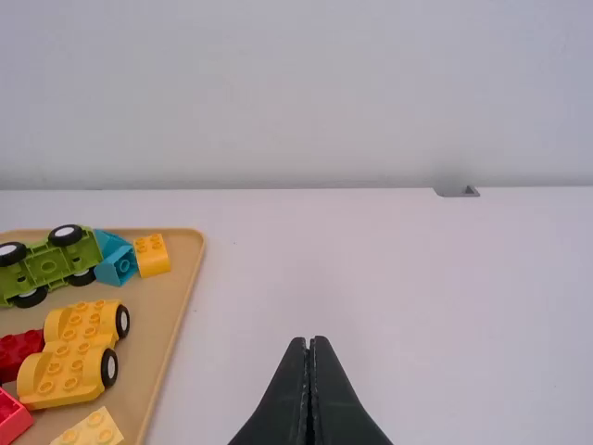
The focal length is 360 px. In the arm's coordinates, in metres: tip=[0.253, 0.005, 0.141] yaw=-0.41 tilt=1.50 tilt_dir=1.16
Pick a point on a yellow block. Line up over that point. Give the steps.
Yellow block: pixel (151, 256)
Going straight down, the gripper lands: below the picture
Gap right in the picture ≈ -0.166 m
Gap up in the picture ≈ 0.252 m
Picture right, in the arm's axes = (cos(yaw), sin(yaw)) = (cos(-0.41), sin(-0.41)) = (0.917, -0.399)
Picture up, in the arm's axes = (-sin(yaw), cos(yaw)) = (0.399, 0.917)
Move = gap right × picture right + gap up × picture up = -0.166 × (0.917, -0.399) + 0.252 × (0.399, 0.917) = (-0.052, 0.297) m
Goal = tip + move = (0.253, 0.005) + (-0.052, 0.297) = (0.201, 0.302) m
Distance to move = √((-0.052)² + 0.297²) = 0.302 m
Lined up before the move (within 0.02 m)? 0.302 ≥ 0.02, so no
